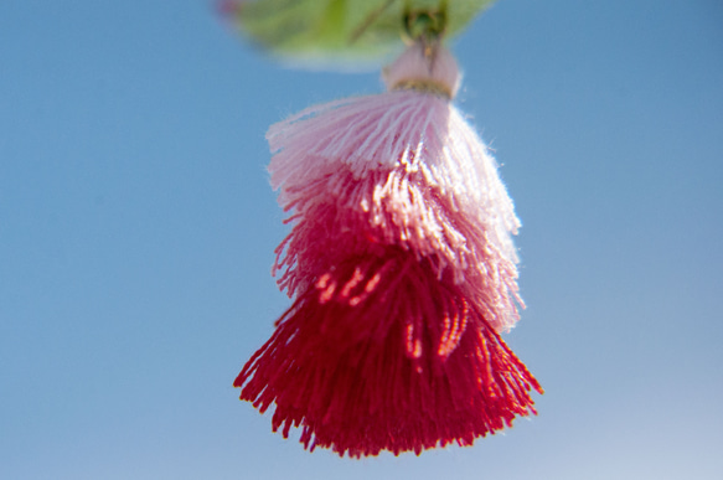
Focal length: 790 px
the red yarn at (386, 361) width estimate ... 3 centimeters
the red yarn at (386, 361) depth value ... 9 centimeters
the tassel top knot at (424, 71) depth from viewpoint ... 12 centimeters
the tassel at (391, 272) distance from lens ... 10 centimeters
